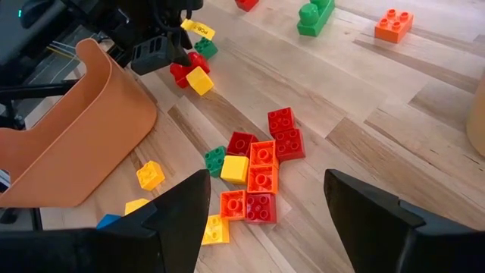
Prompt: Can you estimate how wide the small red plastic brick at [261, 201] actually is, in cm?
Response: Approximately 3.3 cm.

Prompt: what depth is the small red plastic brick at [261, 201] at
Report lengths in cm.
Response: The depth is 28.3 cm.

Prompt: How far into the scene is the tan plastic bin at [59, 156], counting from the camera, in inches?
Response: Its depth is about 13.5 in.

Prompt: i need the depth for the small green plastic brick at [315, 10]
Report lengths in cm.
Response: That's 35.2 cm.

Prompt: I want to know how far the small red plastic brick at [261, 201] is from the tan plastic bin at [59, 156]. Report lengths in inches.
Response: Straight line: 11.4 in.

